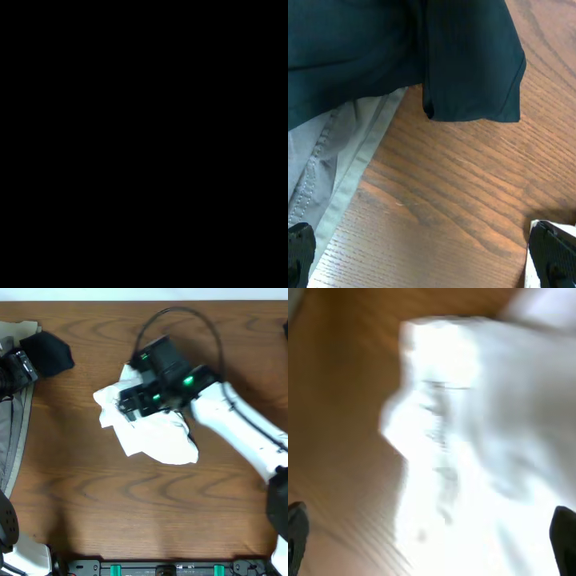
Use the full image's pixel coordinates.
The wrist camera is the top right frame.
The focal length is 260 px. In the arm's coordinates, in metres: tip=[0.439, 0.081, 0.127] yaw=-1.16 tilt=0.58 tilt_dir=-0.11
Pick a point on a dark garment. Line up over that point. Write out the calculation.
Dark garment: at (325, 56)
Where the gripper would land: (373, 188)
Error right in the image ≈ -0.039 m
Error up in the image ≈ 0.095 m
Image right, in the arm's axes = (cos(yaw), sin(yaw)) = (cos(-1.16), sin(-1.16)) = (0.399, -0.917)
Image up, in the arm's axes = (-sin(yaw), cos(yaw)) = (0.917, 0.399)
Move = error right × image right + error up × image up = -0.039 × (0.399, -0.917) + 0.095 × (0.917, 0.399) = (0.072, 0.074) m
New position = tip + move = (0.439, 0.081) + (0.072, 0.074) = (0.511, 0.155) m
Length of the move = √(0.072² + 0.074²) = 0.103 m
Already lined up (within 0.02 m)? 0.103 ≥ 0.02, so no
